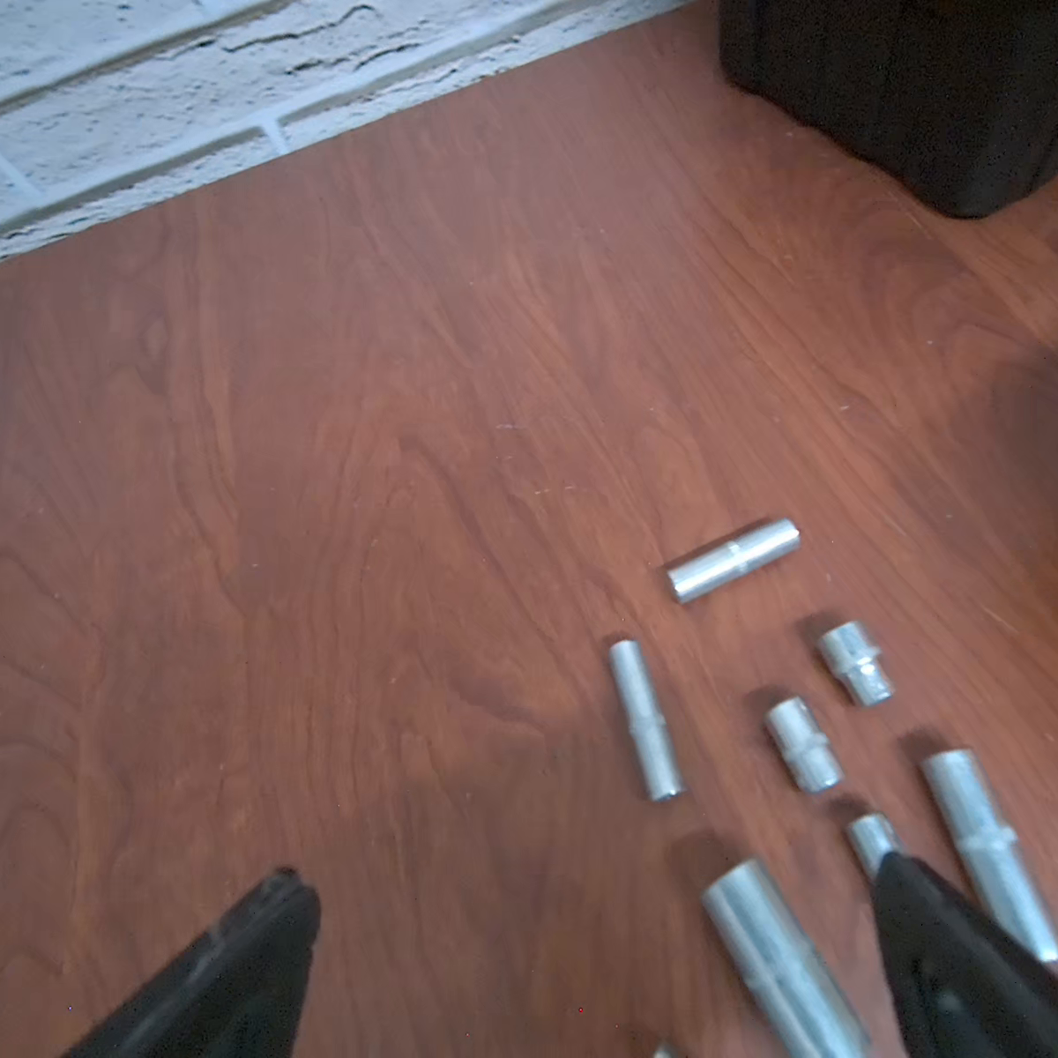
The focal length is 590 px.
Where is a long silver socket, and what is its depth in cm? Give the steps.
Position in the image: (782, 967)
Opposite edges: (750, 991), (817, 950)
Size in pixels = √((817 - 750)² + (991 - 950)²) = 79 px
Real size ≈ 1.9 cm
Distance from the camera = focal length × real size / size in pixels = 590 × 1.9 / 79 = 14.2 cm
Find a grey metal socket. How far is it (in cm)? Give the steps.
Position in the image: (741, 556)
Opposite edges: (672, 587), (799, 530)
Size in pixels = √((799 - 672)² + (587 - 530)²) = 139 px
Real size ≈ 4.8 cm
Distance from the camera = focal length × real size / size in pixels = 590 × 4.8 / 139 = 20.4 cm
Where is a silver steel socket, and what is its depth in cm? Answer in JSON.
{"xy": [793, 729], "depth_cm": 17.6}
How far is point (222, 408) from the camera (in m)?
0.288
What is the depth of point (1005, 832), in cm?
15.6
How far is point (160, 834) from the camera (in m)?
0.202
